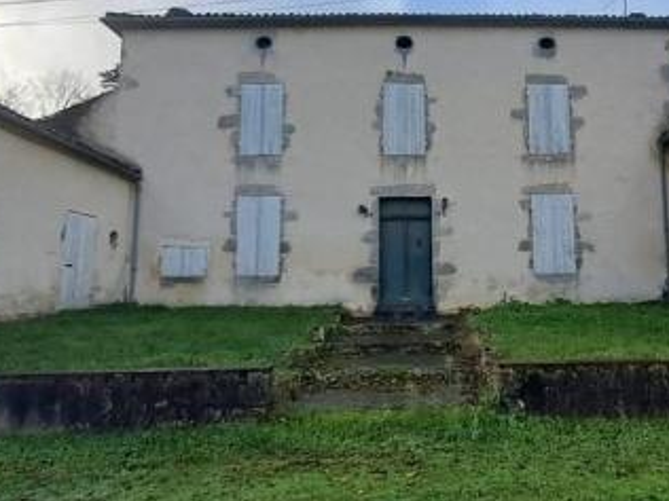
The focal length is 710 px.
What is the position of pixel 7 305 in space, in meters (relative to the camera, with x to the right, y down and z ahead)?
(-4.48, 0.73, 11.25)

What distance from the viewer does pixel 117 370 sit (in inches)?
281

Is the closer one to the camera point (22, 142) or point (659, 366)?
point (659, 366)

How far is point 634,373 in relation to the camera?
20.7 ft

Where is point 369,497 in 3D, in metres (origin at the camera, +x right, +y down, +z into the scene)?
(0.26, 1.58, 4.73)

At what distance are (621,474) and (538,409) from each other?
5.33 ft

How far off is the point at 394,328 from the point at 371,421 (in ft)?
14.8

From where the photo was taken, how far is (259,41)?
46.3ft

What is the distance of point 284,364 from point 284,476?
270 centimetres

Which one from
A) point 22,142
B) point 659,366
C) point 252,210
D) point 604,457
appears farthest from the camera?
point 252,210

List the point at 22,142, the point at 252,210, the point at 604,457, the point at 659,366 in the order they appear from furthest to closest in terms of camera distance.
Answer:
the point at 252,210 > the point at 22,142 > the point at 659,366 > the point at 604,457

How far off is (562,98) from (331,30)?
15.3 ft

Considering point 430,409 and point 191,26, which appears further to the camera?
point 191,26

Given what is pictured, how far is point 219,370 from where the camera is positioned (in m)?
6.90

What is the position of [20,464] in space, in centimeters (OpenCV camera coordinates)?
(-233, 162, 618)

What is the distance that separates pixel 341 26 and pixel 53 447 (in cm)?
963

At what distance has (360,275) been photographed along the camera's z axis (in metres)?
13.4

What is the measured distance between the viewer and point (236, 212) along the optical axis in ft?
45.4

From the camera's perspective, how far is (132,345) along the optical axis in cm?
949

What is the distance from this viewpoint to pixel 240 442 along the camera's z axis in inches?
246

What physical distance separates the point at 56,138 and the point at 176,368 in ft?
20.1

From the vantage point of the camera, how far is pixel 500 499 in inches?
176

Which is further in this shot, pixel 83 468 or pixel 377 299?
pixel 377 299
